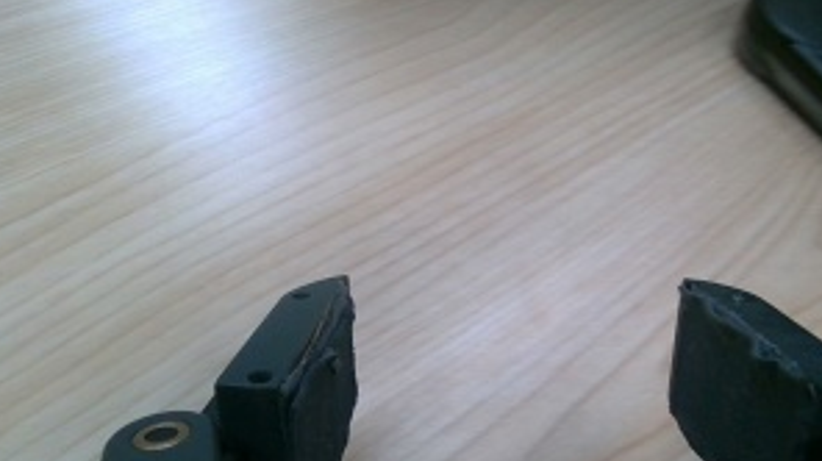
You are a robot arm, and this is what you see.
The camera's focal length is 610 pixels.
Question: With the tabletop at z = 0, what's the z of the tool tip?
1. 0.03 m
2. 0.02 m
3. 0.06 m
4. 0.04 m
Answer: 2. 0.02 m

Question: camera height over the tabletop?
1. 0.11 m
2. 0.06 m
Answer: 1. 0.11 m

